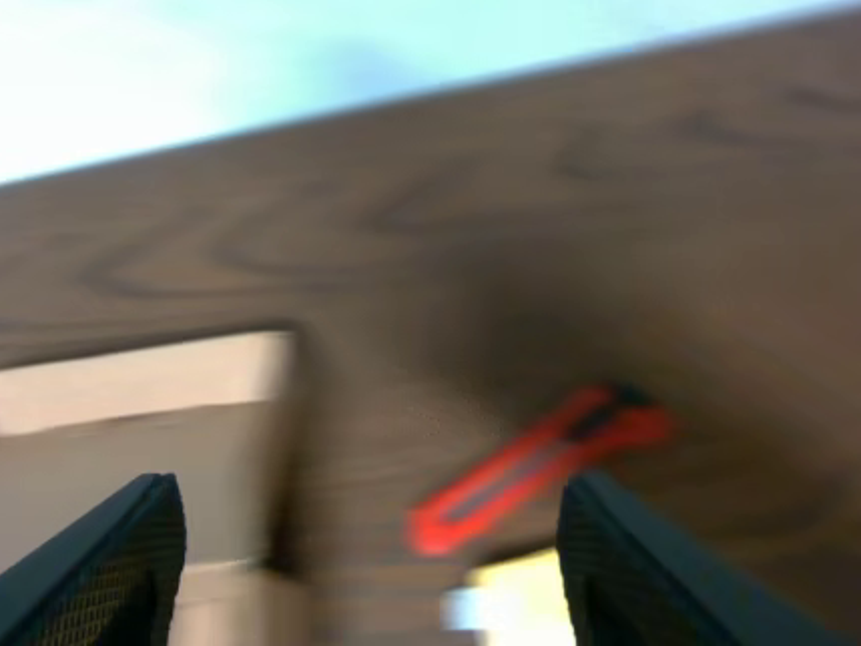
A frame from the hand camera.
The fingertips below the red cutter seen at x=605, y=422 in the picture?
Yes.
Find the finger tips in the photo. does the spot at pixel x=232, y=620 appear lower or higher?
The spot at pixel x=232, y=620 is lower in the photo.
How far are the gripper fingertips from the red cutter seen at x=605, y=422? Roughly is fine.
The fingertips are 29 cm from the red cutter seen at x=605, y=422.
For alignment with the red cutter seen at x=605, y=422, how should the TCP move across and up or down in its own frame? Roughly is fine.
In the gripper's own frame, pointing the fingers straight at the red cutter seen at x=605, y=422 calls for a shift of 13 cm to the right and 15 cm down.
